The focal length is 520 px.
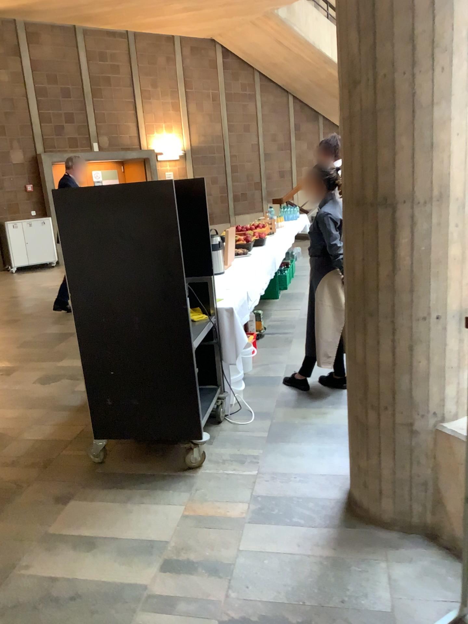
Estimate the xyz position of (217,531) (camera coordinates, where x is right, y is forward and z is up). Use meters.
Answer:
(-0.08, 2.30, -0.98)

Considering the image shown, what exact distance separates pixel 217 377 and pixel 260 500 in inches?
39.0

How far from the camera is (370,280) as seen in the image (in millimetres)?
2014

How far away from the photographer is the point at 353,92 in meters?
1.88

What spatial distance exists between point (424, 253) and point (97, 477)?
80.0 inches

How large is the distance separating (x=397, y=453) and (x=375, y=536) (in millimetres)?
384

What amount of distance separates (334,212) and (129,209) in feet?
4.37

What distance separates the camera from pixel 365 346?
6.90ft

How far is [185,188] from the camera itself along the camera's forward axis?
8.43 ft

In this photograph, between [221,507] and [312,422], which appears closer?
[221,507]

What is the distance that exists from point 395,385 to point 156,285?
1.23 metres

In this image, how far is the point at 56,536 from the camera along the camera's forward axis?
2.36 meters

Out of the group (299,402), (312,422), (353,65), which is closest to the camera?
(353,65)

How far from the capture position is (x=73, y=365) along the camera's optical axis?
4.61 meters

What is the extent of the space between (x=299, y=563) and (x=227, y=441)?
3.51 ft

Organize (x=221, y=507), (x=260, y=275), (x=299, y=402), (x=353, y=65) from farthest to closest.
(x=260, y=275) → (x=299, y=402) → (x=221, y=507) → (x=353, y=65)

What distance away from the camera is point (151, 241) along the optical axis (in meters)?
2.54

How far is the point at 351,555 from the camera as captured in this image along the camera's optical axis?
82.4 inches

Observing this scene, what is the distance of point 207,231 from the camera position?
120 inches

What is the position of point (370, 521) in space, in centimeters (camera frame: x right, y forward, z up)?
(59, 228, -93)

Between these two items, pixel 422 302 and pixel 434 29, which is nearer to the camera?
pixel 434 29

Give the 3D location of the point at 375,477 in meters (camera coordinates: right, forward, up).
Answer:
(0.60, 2.22, -0.71)

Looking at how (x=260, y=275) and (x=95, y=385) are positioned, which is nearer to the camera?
(x=95, y=385)
